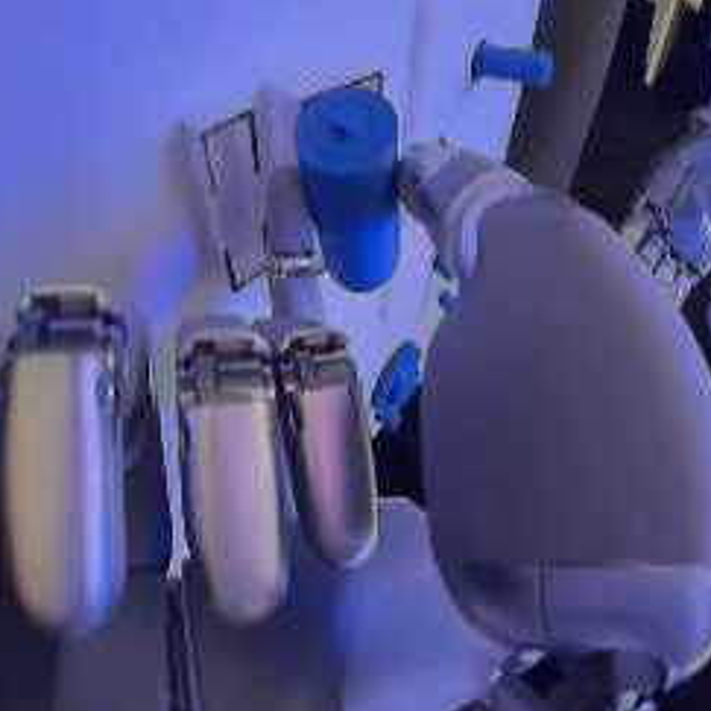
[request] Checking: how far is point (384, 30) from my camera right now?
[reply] Around 14.5 centimeters.
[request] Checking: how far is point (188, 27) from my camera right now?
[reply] Around 9.3 centimeters.
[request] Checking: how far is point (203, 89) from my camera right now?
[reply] Around 10.7 centimeters.
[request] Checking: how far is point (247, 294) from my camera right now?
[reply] Around 17.1 centimeters.
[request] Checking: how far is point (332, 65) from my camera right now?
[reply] Around 13.7 centimeters.
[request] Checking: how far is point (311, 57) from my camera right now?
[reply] Around 12.9 centimeters.
